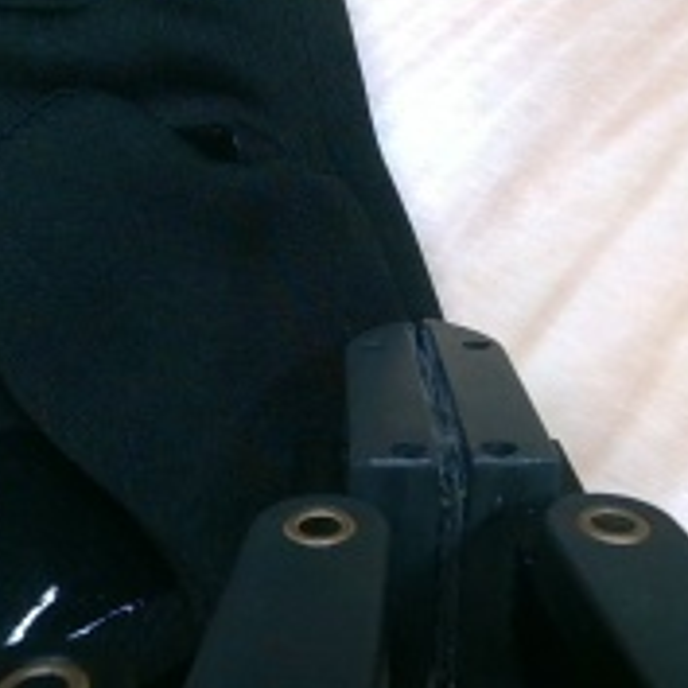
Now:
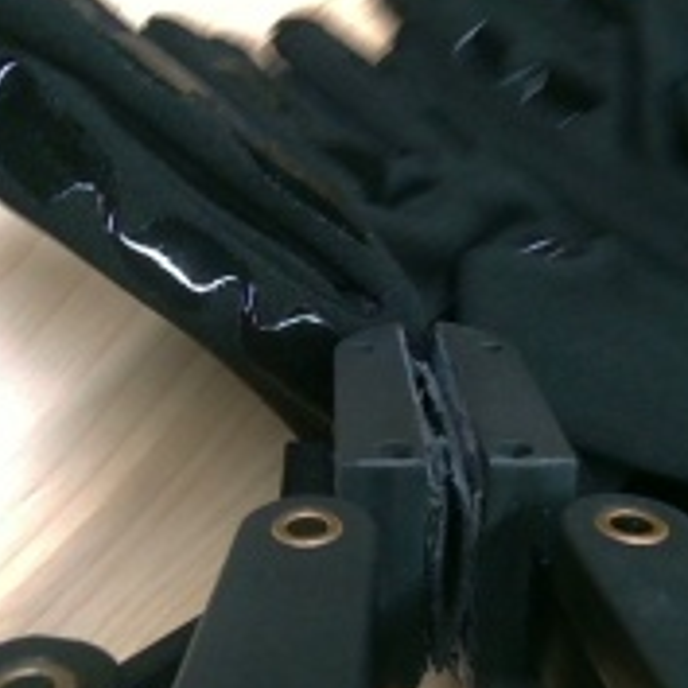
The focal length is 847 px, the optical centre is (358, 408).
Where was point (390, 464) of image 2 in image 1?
on the gripper
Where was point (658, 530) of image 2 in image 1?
on the gripper
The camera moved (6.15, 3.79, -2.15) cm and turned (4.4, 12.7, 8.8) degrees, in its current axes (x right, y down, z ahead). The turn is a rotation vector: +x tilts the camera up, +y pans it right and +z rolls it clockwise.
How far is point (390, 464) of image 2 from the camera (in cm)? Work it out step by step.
Same point in image 1: it moves with the camera, so can't triangulate
Depth ≈ 8.2 cm
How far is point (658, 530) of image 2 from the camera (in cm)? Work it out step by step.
Same point in image 1: it moves with the camera, so can't triangulate
Depth ≈ 7.5 cm
